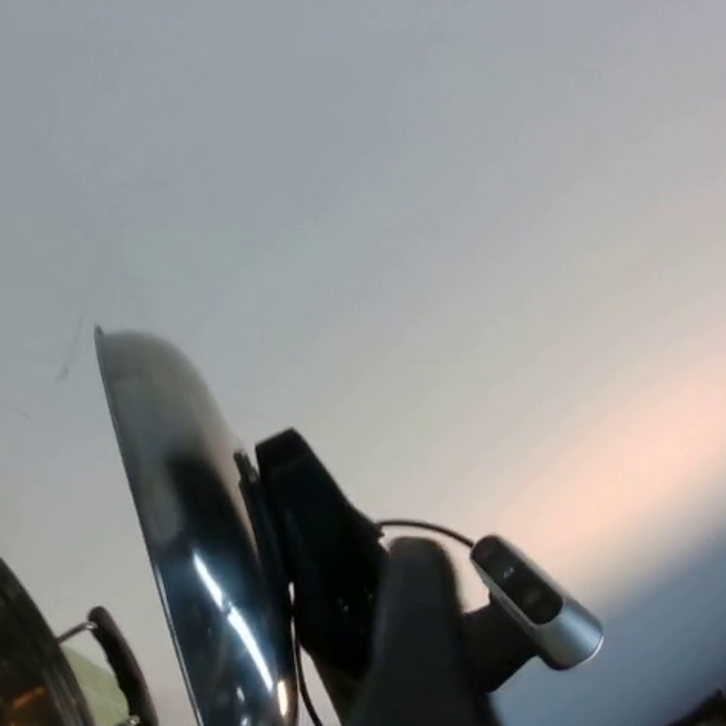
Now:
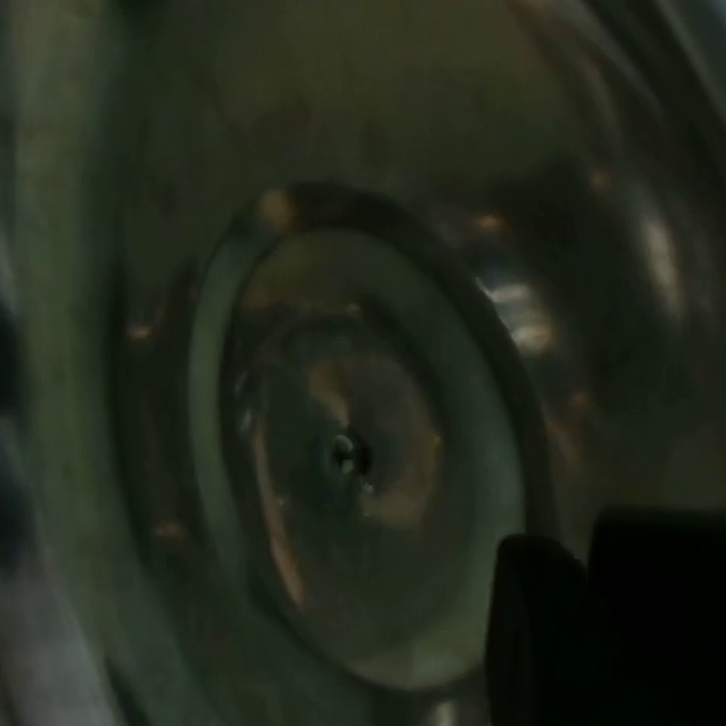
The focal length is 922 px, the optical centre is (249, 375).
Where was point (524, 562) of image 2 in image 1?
on the gripper
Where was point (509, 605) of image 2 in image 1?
on the gripper
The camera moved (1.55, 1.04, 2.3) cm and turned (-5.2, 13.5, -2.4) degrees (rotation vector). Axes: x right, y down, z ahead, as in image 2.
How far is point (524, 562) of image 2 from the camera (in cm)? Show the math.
Match in image 1: it moves with the camera, so can't triangulate
Estimated depth ≈ 10.3 cm
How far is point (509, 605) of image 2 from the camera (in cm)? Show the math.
Match in image 1: it moves with the camera, so can't triangulate
Estimated depth ≈ 10.3 cm
